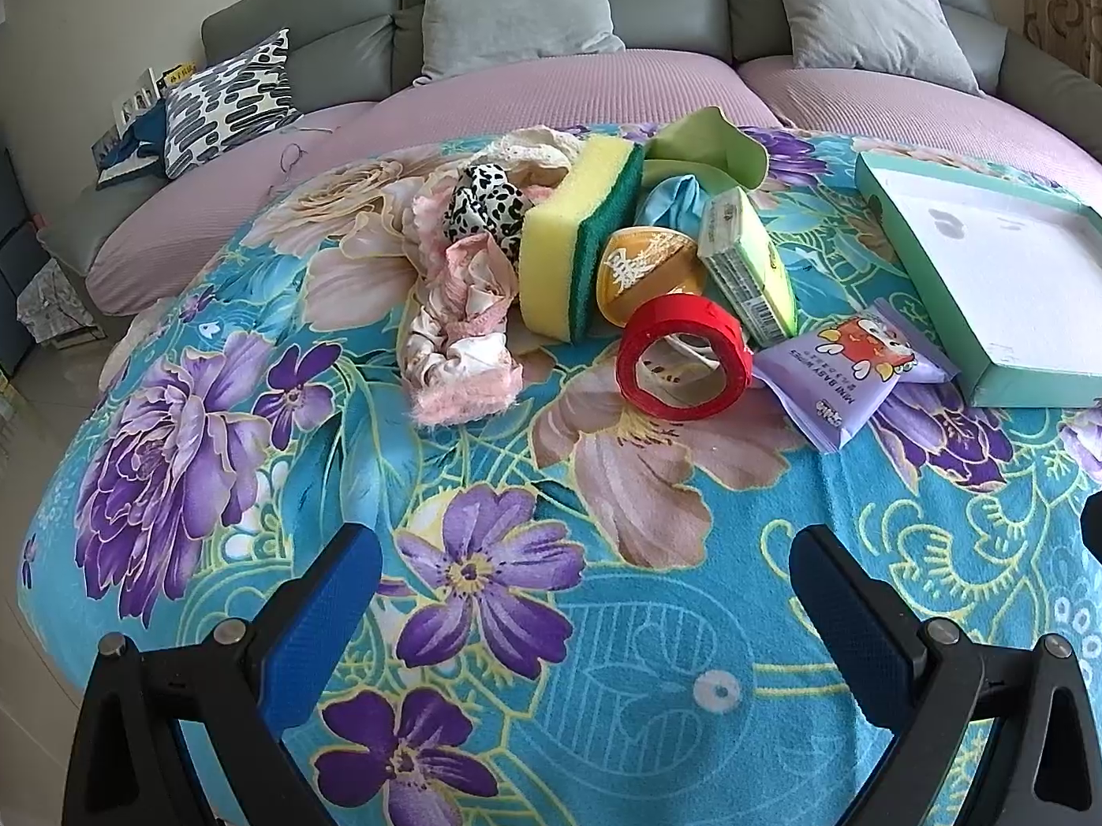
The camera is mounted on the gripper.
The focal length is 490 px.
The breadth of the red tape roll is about 0.051 m.
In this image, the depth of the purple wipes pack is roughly 0.183 m.
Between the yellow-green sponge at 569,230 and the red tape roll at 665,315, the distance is 0.051 m.
